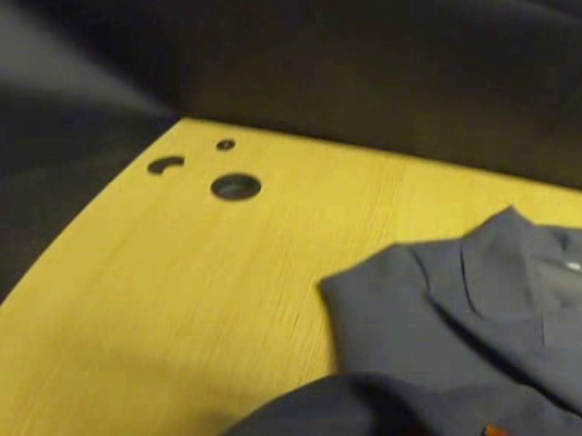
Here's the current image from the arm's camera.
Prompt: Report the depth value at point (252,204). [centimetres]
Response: The camera is 48.9 cm from point (252,204).

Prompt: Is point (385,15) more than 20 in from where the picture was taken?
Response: No

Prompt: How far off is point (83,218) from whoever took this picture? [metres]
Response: I'd estimate 0.463 m.

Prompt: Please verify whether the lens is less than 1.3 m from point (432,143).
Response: Yes

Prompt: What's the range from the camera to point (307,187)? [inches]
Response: 20.3 in from the camera.

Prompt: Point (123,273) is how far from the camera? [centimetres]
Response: Somewhere near 39.9 cm.

